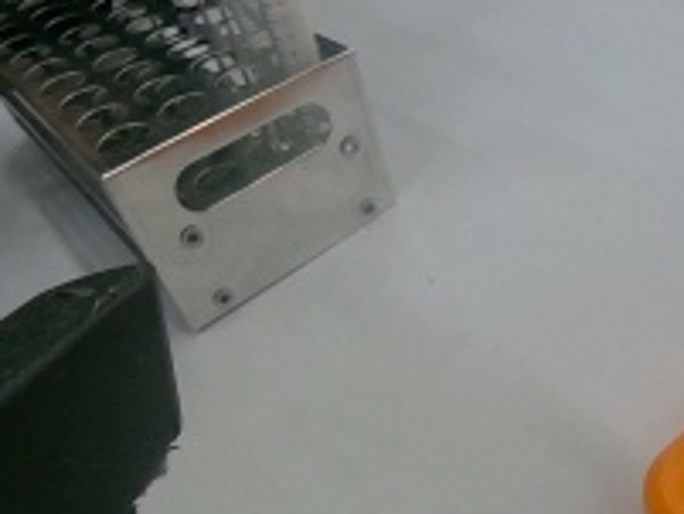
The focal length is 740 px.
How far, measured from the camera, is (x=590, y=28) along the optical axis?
398mm

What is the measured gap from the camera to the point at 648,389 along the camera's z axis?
0.713 ft

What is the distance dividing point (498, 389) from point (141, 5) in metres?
0.258

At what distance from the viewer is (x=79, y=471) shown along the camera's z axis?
72 mm

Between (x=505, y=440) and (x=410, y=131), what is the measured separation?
192mm

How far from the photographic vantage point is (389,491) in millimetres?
221

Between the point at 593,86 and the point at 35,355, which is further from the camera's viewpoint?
the point at 593,86

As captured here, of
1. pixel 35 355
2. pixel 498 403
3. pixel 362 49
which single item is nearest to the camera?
pixel 35 355

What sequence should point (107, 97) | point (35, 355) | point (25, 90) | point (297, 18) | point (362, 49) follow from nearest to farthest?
point (35, 355) < point (297, 18) < point (107, 97) < point (25, 90) < point (362, 49)

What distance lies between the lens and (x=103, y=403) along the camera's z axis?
75mm

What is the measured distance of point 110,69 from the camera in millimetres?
323

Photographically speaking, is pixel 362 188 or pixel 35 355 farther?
pixel 362 188

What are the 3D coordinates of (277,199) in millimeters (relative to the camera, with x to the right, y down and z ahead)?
(-23, -22, 295)

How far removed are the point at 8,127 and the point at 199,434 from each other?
312 millimetres

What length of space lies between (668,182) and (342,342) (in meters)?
0.147

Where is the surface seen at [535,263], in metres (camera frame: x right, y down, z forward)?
(0.074, 0.002, 0.274)

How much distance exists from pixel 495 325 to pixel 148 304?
19.4 cm

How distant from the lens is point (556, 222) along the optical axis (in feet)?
0.945

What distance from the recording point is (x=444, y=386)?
9.62 inches

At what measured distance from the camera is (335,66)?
284 mm

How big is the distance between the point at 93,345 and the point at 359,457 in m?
0.172

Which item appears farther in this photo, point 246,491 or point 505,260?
point 505,260

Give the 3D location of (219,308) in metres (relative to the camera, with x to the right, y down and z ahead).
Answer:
(-0.046, 0.020, 0.302)
